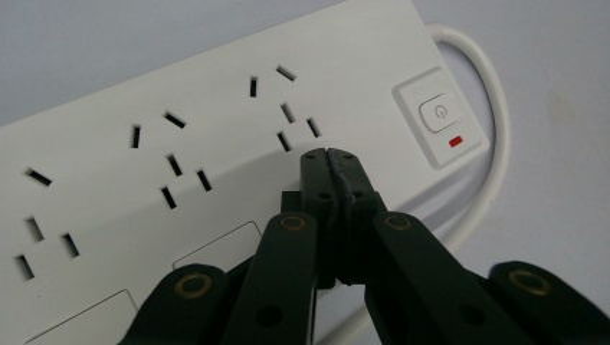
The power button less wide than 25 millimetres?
yes
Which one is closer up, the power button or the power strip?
the power strip
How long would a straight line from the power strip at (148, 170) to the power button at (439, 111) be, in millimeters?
roughly 114 millimetres
